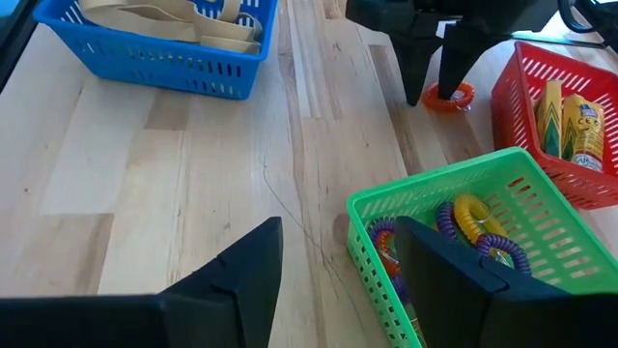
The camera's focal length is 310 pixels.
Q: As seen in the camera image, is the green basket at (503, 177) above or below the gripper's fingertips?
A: Above.
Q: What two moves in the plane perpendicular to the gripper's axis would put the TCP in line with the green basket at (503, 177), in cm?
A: Right by 13.3 cm and down by 3.0 cm.
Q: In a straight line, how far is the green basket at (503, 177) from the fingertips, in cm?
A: ~18.6 cm.
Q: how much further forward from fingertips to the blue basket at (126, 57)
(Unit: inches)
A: ~5.9 in.
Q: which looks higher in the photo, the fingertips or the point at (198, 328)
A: The fingertips.
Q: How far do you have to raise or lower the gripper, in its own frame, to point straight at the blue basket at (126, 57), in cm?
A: Up by 5.6 cm.
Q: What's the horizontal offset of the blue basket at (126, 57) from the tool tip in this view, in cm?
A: Left by 15.2 cm.
